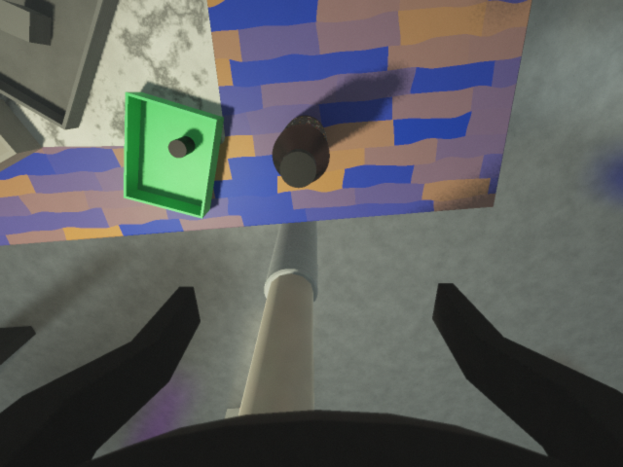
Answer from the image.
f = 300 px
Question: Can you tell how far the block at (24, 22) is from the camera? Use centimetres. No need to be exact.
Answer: ~32 cm

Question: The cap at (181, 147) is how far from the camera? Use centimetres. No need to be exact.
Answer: ~38 cm

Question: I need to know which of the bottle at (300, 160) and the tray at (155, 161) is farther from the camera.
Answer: the tray

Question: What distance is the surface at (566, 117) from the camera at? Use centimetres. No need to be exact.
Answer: ~101 cm

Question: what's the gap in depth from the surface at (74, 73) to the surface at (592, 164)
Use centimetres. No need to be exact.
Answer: ~71 cm

